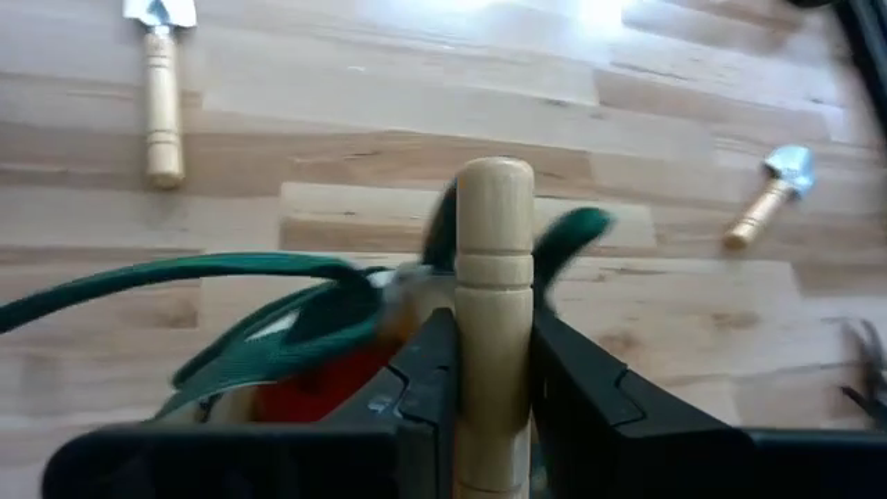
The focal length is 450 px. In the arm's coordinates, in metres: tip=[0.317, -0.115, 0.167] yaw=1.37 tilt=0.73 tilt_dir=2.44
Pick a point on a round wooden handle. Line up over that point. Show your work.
Round wooden handle: pixel (495, 366)
Where the gripper would land: (350, 359)
Offset right in the picture ≈ -0.007 m (measured parallel to the ground, though from here the point appears right of the landing spot)
Offset up in the picture ≈ -0.009 m
Picture right, in the arm's axes = (cos(yaw), sin(yaw)) = (cos(1.37), sin(1.37)) = (0.199, 0.980)
Picture up, in the arm's axes = (-sin(yaw), cos(yaw)) = (-0.980, 0.199)
Move = offset right × picture right + offset up × picture up = -0.007 × (0.199, 0.980) + (-0.009) × (-0.980, 0.199) = (0.007, -0.009) m
Target = tip + move = (0.317, -0.115) + (0.007, -0.009) = (0.324, -0.124) m
Length of the move = √(0.007² + (-0.009)²) = 0.011 m
Lined up before the move (within 0.02 m)? 0.011 < 0.02, so yes
